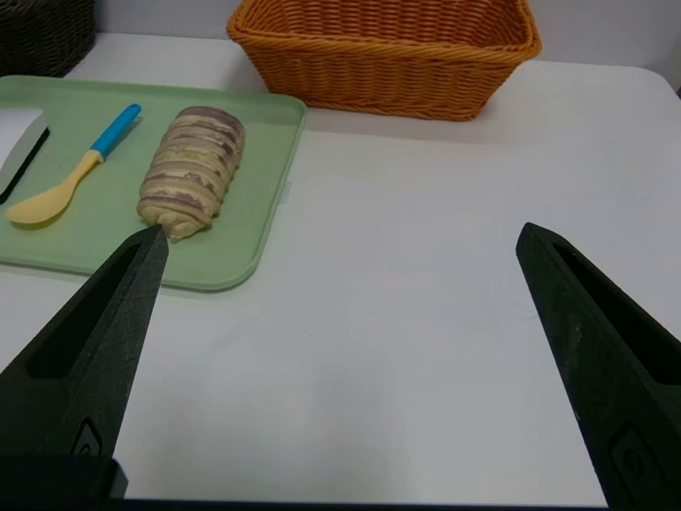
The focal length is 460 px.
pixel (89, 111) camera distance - 479 mm.
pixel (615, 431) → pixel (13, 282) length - 374 mm.
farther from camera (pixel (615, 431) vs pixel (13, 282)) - Pixel (13, 282).
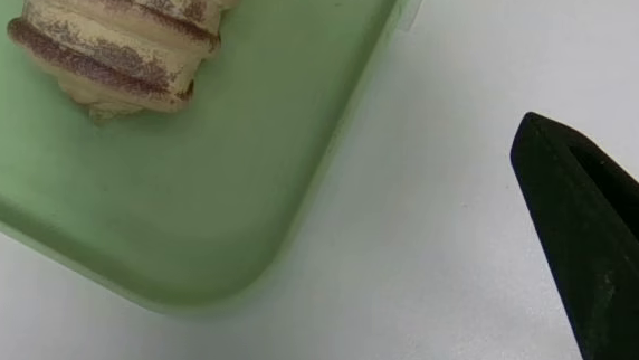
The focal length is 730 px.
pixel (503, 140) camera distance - 229 mm.
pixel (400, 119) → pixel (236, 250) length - 64 mm.
